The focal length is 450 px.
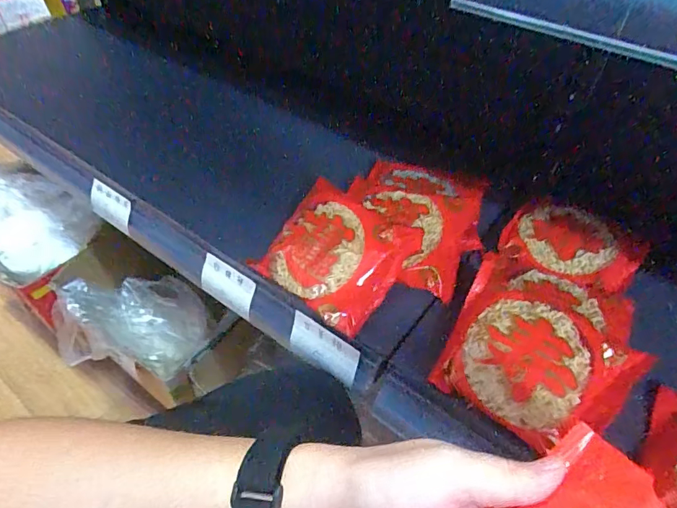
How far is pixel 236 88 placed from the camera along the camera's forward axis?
366 mm

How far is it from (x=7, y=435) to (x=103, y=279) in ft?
1.47

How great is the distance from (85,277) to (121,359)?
0.15 metres

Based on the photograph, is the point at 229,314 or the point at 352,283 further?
the point at 229,314

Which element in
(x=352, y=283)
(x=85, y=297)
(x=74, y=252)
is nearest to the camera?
(x=352, y=283)

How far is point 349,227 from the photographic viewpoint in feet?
1.33

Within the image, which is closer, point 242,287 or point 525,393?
point 525,393

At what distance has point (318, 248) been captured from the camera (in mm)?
405

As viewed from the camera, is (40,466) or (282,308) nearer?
(40,466)

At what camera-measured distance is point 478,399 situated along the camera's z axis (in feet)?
1.10

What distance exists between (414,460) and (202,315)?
54.3cm

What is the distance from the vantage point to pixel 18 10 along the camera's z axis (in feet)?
6.08

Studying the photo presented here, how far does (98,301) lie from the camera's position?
680mm

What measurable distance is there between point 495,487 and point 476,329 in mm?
161

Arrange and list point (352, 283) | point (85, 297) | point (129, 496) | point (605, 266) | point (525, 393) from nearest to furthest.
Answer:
1. point (129, 496)
2. point (525, 393)
3. point (352, 283)
4. point (605, 266)
5. point (85, 297)

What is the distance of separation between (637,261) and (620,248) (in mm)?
18

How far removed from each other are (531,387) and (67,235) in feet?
2.47

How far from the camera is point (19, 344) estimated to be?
3.369 feet

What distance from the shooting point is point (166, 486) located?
25.0 cm

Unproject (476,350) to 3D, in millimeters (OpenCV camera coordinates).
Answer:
(105, 74, 344)

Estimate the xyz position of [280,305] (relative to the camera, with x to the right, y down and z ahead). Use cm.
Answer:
(-5.4, 4.8, 41.7)

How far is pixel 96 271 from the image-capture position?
0.71 metres

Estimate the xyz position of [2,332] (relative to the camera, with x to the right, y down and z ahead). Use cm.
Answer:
(-77.5, 18.1, 103.5)
